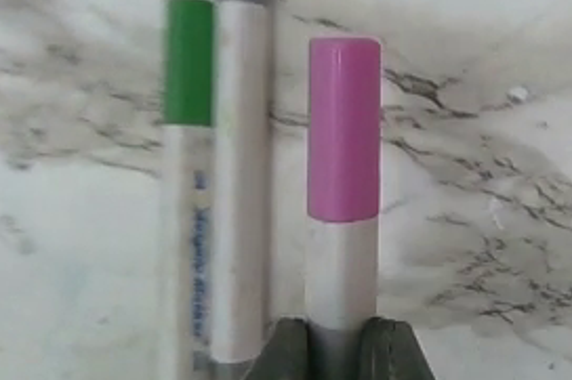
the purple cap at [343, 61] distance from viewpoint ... 0.135 metres
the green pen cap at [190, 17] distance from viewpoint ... 0.195 metres
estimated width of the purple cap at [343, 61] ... 0.012 metres
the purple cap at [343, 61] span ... 0.030 metres
